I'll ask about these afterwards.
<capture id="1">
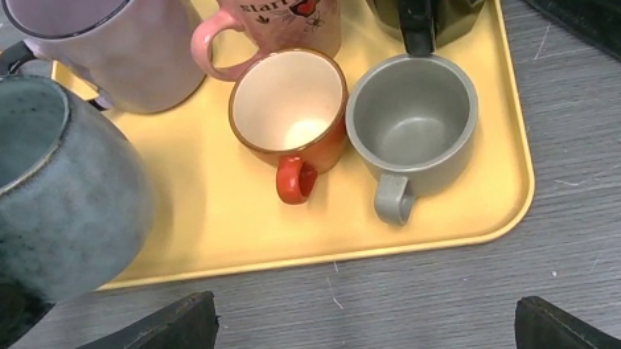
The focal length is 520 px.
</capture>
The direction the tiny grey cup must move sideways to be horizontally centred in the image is left.
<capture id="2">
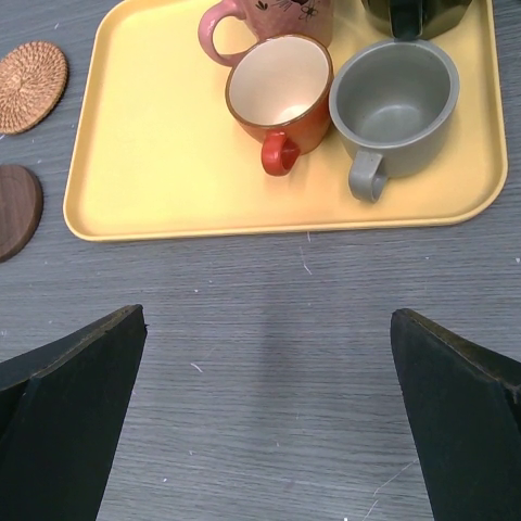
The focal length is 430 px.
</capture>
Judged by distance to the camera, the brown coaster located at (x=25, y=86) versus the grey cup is farther.
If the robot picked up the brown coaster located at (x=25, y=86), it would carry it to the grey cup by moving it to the right in the frame.
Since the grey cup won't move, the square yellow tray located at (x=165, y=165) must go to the right in the image to meet it.
